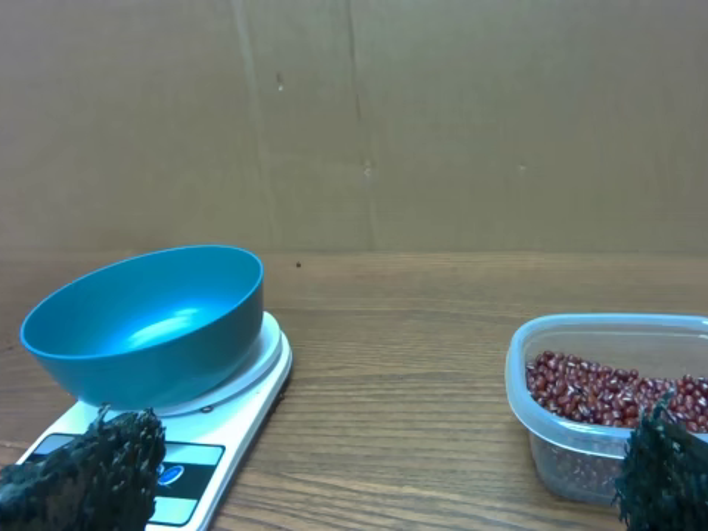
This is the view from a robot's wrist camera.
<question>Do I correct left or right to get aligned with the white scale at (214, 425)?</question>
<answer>Left</answer>
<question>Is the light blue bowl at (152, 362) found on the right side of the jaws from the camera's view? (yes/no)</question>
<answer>No</answer>
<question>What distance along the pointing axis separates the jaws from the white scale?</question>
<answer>187 millimeters</answer>
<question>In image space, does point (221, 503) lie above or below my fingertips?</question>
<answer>Below</answer>
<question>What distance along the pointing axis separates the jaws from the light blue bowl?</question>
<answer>173 millimeters</answer>
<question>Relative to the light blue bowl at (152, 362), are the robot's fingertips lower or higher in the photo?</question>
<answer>Lower</answer>
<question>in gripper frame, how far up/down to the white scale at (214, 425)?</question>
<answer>Down by 174 millimeters</answer>
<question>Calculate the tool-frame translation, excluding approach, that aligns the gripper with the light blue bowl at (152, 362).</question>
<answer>Left by 156 millimeters and down by 109 millimeters</answer>
